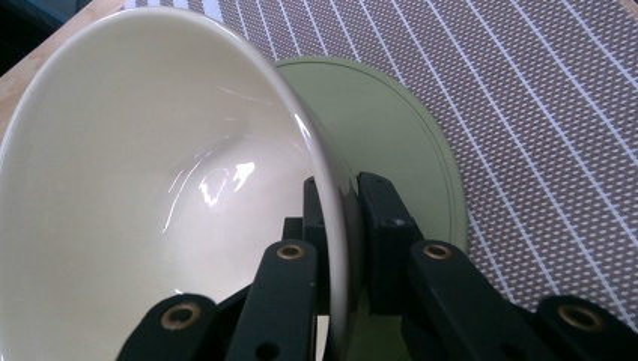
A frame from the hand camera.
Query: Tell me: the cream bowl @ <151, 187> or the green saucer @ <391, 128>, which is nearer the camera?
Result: The green saucer is the nearer one.
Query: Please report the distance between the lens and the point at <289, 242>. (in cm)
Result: 7.6cm from the camera.
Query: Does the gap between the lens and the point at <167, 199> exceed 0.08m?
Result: yep
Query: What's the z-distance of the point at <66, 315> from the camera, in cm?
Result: Its depth is about 16.2cm.
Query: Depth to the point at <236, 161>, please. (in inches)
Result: Roughly 6.8in.
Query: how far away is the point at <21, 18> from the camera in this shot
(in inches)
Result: It's roughly 43.0in from the lens.
